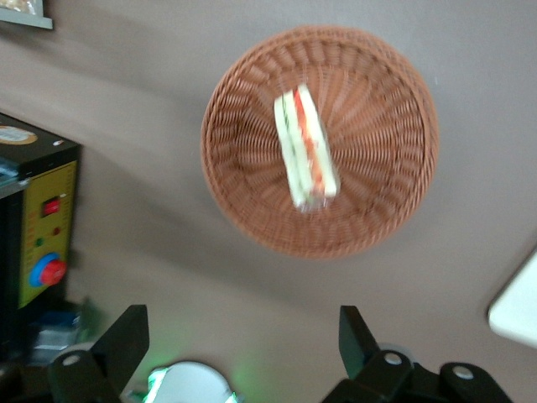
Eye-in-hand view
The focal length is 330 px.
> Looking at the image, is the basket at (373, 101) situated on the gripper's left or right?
right
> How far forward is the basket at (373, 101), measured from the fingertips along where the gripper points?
27.9 cm
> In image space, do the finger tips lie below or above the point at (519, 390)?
above
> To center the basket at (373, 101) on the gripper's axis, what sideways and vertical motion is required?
14.6 cm to the right and 14.2 cm up
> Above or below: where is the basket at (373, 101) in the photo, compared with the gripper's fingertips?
above
